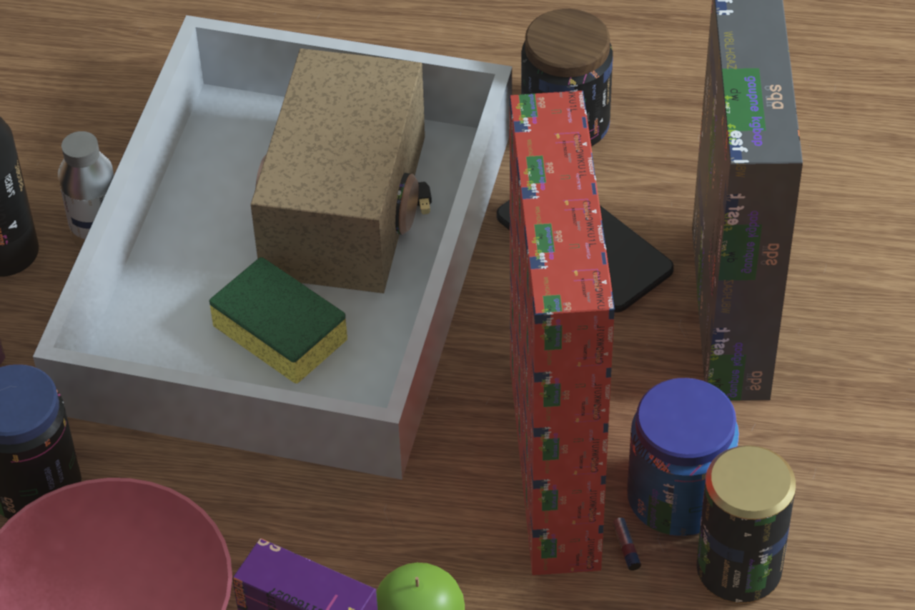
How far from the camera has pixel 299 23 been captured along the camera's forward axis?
2.228 metres

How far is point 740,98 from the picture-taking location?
1757 mm

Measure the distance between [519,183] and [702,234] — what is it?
33.0 centimetres

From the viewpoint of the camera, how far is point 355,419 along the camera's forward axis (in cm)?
184.4

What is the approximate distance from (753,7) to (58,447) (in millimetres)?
631

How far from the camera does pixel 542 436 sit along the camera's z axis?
1.692 meters

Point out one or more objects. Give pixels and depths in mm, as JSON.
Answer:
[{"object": "jar", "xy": [570, 62], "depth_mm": 2033}, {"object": "bottle", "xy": [83, 182], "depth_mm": 1990}]

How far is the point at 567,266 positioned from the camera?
5.286 feet

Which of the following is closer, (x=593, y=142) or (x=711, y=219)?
(x=711, y=219)

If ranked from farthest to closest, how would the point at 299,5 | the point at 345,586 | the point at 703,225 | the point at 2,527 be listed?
1. the point at 299,5
2. the point at 703,225
3. the point at 2,527
4. the point at 345,586

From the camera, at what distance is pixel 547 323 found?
1594 millimetres

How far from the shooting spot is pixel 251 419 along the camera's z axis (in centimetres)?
187.8

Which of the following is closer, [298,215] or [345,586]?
[345,586]

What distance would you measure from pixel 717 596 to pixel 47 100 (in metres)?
0.791

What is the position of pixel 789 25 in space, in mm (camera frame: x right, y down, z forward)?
(310, -261, 2214)

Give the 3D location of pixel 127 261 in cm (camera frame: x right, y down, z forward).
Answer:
(-28.4, -3.7, 204.0)

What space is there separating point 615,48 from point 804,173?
0.227 m

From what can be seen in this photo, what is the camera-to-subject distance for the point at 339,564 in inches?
72.54
